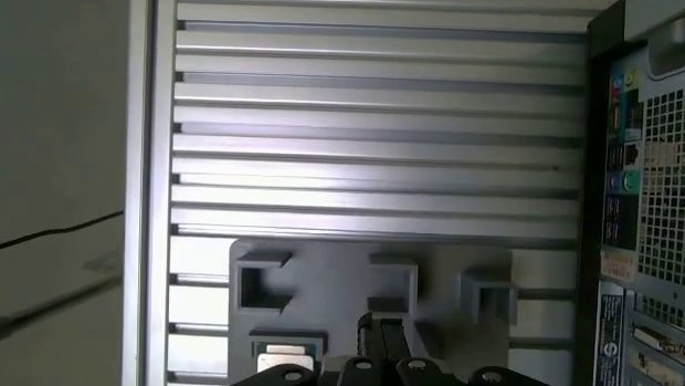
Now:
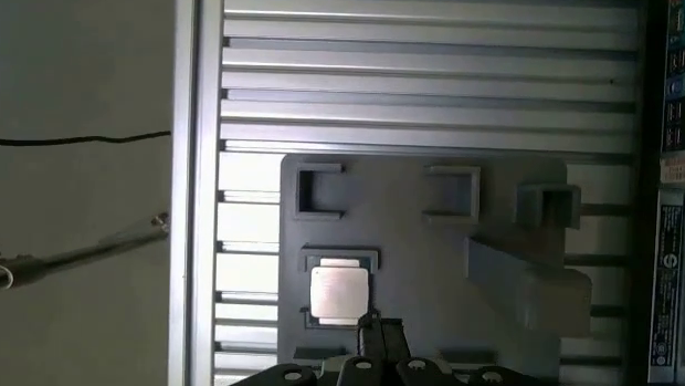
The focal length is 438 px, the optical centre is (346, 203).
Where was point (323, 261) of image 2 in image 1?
[269, 347]
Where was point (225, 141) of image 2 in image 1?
[177, 225]
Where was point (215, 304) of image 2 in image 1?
[167, 384]
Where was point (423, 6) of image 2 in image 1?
[370, 93]
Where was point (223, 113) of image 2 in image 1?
[174, 198]
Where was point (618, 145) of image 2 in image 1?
[562, 230]
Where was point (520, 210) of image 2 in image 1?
[463, 299]
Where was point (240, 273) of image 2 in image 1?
[192, 353]
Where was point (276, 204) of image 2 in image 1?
[226, 286]
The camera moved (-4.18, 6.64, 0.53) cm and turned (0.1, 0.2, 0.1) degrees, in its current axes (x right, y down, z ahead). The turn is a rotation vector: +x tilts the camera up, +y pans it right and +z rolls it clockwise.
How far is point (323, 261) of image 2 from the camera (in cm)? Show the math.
Same point in image 1: (269, 347)
Lens distortion: small
Corrected for the turn = (269, 347) rotated by (-0.1, -0.2, -0.1) degrees = (268, 348)
Shift in y = 348 - 261 = 87 px
Pixels from centre = 348 - 203 = 145 px
Depth = (focal length * move down - pixels from centre * move ahead) / shift = (438 * 6.64 - 145 * 0.53) / 87 = (2908.32 - 76.85) / 87 = 2831.47 / 87 = 32.5 cm
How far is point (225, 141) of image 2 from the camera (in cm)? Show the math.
Same point in image 1: (177, 225)
Lens distortion: small
Corrected for the turn = (177, 225) rotated by (-0.1, -0.2, -0.1) degrees = (175, 226)
Shift in y = 226 - 141 = 85 px
Pixels from centre = 226 - 203 = 23 px
Depth = (focal length * move down - pixels from centre * move ahead) / shift = (438 * 6.64 - 23 * 0.53) / 85 = (2908.32 - 12.19) / 85 = 2896.13 / 85 = 34.1 cm
